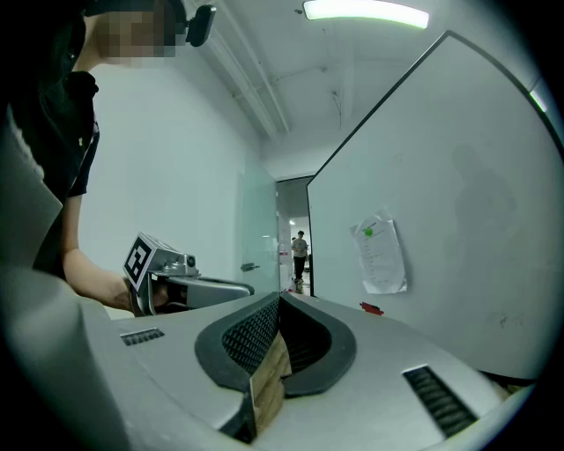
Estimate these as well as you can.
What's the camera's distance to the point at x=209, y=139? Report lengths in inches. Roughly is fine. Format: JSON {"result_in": 48}
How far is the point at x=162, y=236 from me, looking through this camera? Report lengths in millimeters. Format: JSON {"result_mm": 761}
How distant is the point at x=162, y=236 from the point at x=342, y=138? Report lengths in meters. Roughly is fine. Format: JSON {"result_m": 2.79}
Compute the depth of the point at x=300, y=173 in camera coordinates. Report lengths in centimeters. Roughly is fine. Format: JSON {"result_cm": 211}
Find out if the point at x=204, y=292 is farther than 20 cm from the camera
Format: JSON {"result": false}
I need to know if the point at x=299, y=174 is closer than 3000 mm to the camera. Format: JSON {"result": true}
